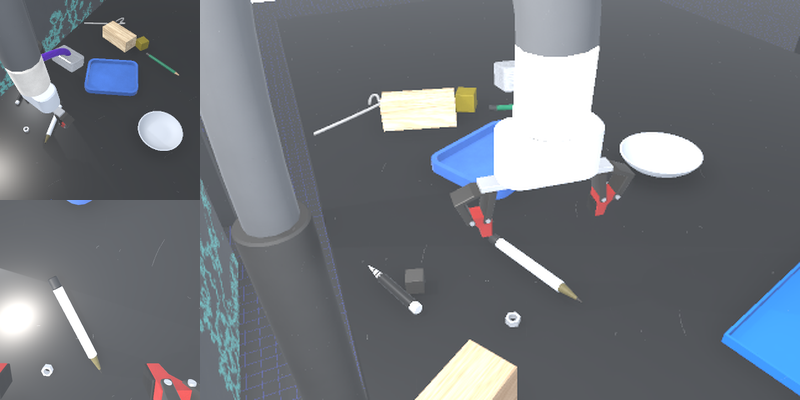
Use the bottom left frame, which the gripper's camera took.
So how far is pixel x=127, y=296 from the marker seen at x=74, y=320? Reply in plain English.
Approximately 6.9cm.
I want to know how far the nut seen at x=46, y=372 is from pixel x=178, y=268. Reply in plain English.
About 21.0cm apart.
From the camera, how far is the marker seen at x=74, y=320? Reply in plain English.
Roughly 17.5cm from the viewpoint.
How far would I have to move to get from pixel x=88, y=313 to pixel x=78, y=211 in a straight line? Reply in plain English.
Somewhere around 11.5cm.
Measure how much further back pixel x=139, y=375 is relative to pixel x=178, y=268. Reply in plain English.
2.8cm farther.
What distance is there between pixel x=139, y=375 and pixel x=26, y=361? Reply in plain English.
The distance is about 15.3cm.
